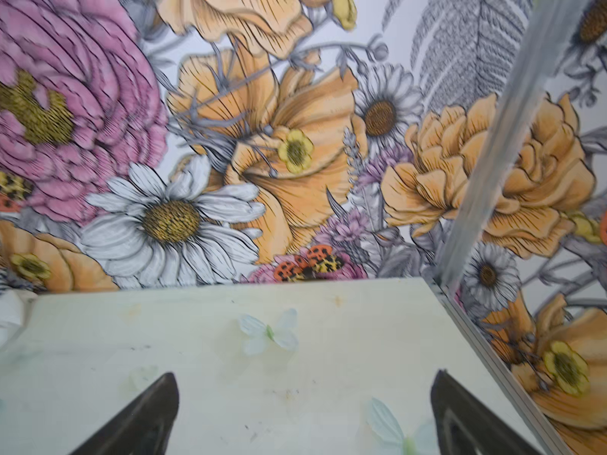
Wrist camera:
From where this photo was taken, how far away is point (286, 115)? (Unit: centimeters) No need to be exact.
40 centimeters
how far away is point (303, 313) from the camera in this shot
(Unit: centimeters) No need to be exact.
46 centimeters
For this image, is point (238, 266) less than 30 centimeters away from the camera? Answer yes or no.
no
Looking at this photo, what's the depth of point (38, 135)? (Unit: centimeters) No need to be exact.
38 centimeters
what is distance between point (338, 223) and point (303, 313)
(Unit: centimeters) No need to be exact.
17 centimeters
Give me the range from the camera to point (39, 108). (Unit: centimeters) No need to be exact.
37 centimeters
